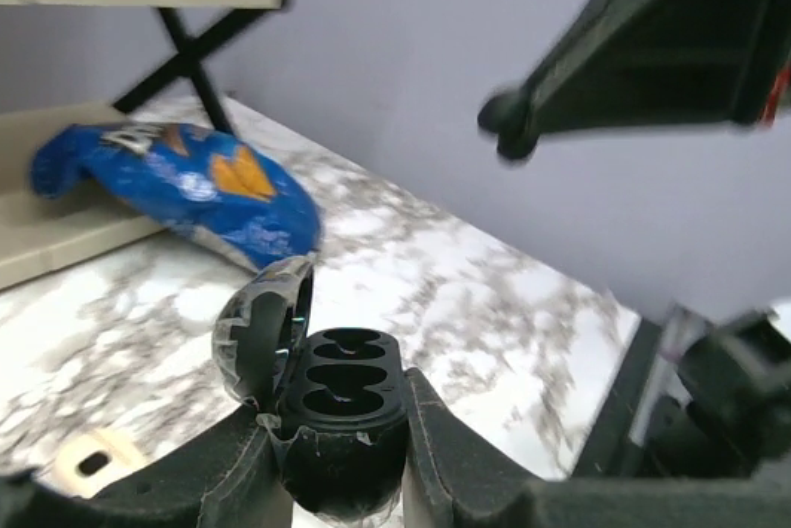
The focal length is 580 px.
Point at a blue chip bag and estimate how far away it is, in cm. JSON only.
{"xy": [199, 182], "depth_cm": 50.5}
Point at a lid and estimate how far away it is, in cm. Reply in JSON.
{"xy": [259, 332], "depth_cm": 10.1}
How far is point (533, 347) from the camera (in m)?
0.59
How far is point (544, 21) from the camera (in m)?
0.68
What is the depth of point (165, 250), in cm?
55.5
